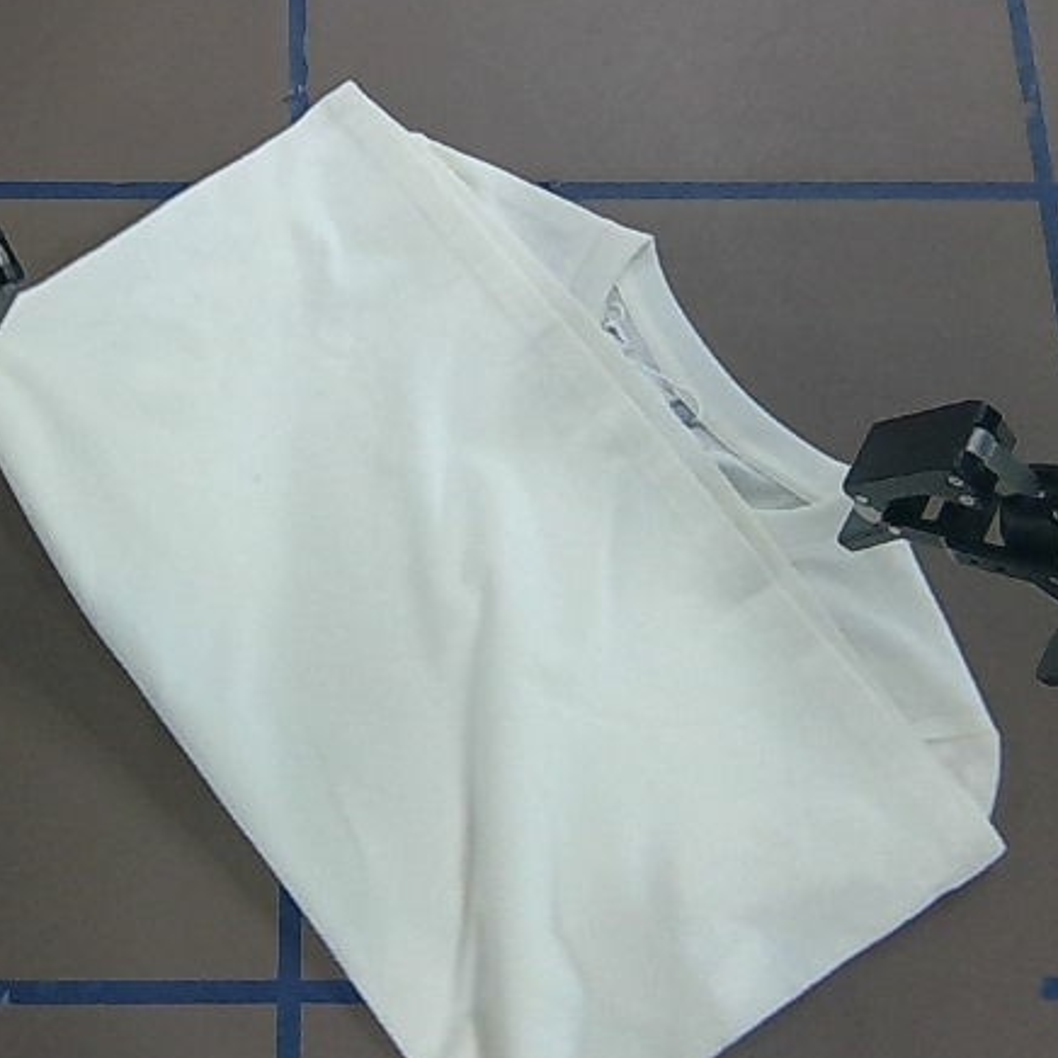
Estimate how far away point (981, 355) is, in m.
0.87
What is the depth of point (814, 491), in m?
0.84
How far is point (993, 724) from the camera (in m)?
0.79
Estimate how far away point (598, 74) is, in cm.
93.1
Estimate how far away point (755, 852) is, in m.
0.76
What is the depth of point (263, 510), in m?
0.81
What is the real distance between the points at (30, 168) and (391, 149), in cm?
19.2
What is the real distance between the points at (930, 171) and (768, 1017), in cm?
44.3
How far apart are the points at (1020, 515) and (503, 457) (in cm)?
32.7
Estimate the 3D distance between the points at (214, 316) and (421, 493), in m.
0.13
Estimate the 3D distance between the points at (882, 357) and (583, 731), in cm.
25.2
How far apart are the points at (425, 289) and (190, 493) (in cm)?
16.4
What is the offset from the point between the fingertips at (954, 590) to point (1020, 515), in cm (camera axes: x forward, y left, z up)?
-9.7, 1.4, 3.5
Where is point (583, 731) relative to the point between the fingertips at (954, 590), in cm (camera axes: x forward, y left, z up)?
15.3, 11.7, -8.3
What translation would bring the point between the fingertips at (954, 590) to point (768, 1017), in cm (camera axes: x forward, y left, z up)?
10.9, 4.3, -20.1
